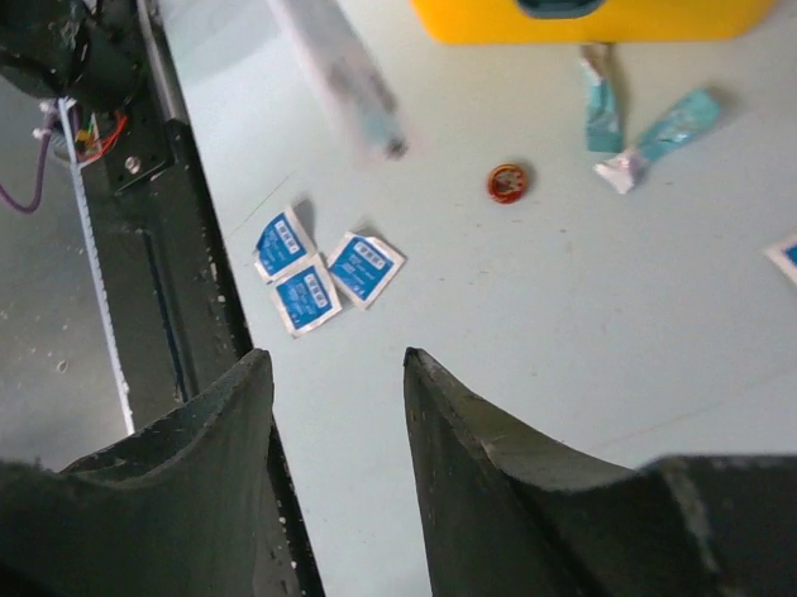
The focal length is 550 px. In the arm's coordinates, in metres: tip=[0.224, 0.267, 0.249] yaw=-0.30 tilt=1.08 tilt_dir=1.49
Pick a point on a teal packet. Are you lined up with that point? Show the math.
Teal packet: pixel (695, 113)
Going straight down, the gripper lands at: (474, 368)
Offset right in the image ~ 0.137 m
Offset up in the image ~ 0.148 m
Image right, in the arm's axes = (cos(yaw), sin(yaw)) = (cos(-0.30), sin(-0.30)) = (0.955, -0.296)
Image up, in the arm's axes = (-sin(yaw), cos(yaw)) = (0.296, 0.955)
Move = offset right * image right + offset up * image up = 0.137 * (0.955, -0.296) + 0.148 * (0.296, 0.955) = (0.175, 0.101) m
New position = tip + move = (0.224, 0.267) + (0.175, 0.101) = (0.399, 0.368) m
Distance to move = sqrt(0.175**2 + 0.101**2) = 0.202 m
Lined up (within 0.02 m)? 0.202 >= 0.02, so no
